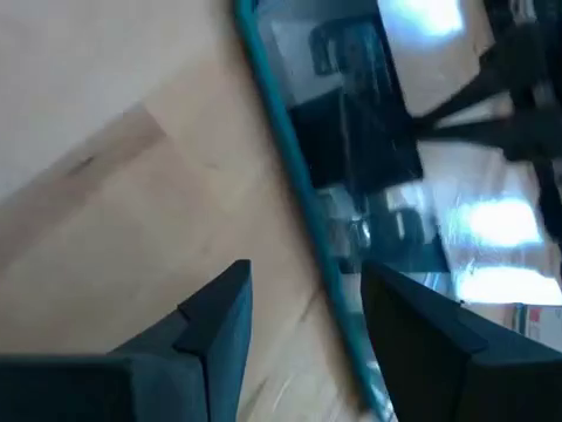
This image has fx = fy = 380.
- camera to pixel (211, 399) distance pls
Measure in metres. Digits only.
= 0.061
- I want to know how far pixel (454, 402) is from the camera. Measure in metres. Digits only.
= 0.061
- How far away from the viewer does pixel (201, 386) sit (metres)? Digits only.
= 0.055
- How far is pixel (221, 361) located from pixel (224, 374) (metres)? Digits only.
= 0.004
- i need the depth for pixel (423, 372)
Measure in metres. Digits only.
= 0.071
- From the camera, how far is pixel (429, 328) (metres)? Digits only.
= 0.068
